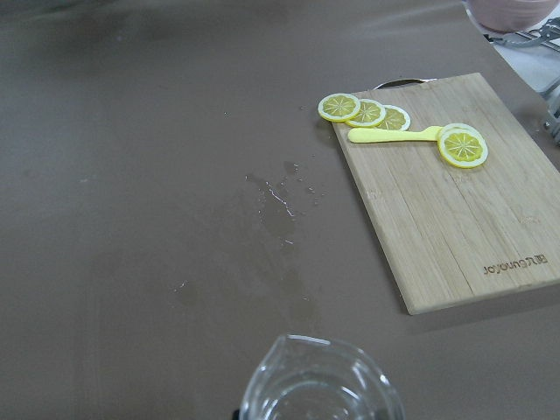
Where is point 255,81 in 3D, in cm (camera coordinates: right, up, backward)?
(-4.0, 20.0, -63.8)

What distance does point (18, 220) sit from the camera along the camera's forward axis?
491 mm

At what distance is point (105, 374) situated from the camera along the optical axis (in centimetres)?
38.3

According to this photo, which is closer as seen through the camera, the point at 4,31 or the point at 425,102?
the point at 425,102

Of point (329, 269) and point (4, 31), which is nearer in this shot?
point (329, 269)

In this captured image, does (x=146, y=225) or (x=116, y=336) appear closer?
(x=116, y=336)

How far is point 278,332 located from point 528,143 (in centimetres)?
39.7

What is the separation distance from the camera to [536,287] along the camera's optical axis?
0.410 meters

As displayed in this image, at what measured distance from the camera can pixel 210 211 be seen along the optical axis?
492 millimetres

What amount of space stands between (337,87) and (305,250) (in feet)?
0.968

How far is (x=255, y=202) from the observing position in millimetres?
498

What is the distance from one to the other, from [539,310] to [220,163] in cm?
40.0

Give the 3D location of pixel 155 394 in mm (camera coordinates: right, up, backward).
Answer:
(-115, -170, -371)

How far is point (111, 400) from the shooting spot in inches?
14.52

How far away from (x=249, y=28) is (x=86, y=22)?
314 mm

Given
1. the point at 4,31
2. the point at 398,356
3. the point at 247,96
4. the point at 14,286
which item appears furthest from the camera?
the point at 4,31

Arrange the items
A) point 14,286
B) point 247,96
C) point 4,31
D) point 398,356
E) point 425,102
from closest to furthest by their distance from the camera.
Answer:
point 398,356, point 14,286, point 425,102, point 247,96, point 4,31

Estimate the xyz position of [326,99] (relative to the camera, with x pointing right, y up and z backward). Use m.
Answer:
(0.065, 0.156, -0.575)

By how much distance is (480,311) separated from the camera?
0.408 meters

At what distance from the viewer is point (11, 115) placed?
60.8 cm

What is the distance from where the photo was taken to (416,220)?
454mm

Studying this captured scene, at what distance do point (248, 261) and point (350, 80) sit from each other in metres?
0.347

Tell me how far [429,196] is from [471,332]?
157 mm
